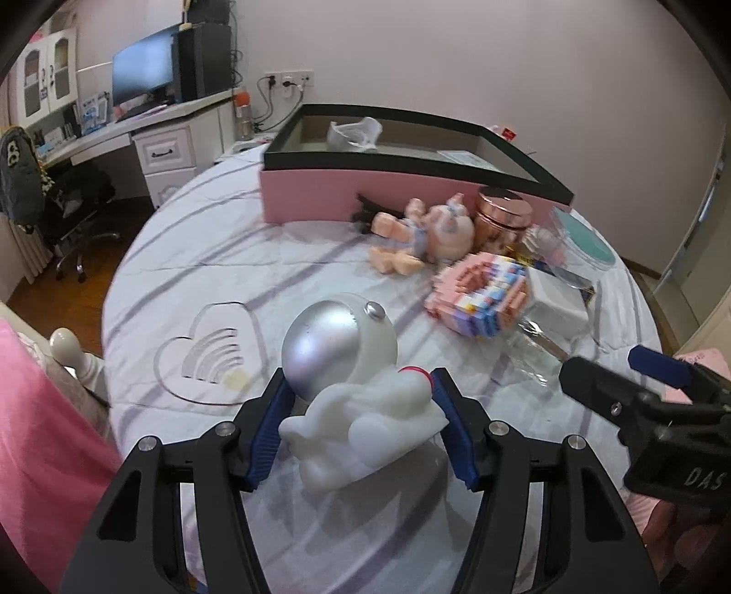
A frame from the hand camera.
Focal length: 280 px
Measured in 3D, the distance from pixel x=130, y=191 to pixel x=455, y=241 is 2275 millimetres.
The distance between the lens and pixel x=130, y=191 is 1433 millimetres.
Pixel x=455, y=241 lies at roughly 175 millimetres from the camera.
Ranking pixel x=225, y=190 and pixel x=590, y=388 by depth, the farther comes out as pixel x=225, y=190.
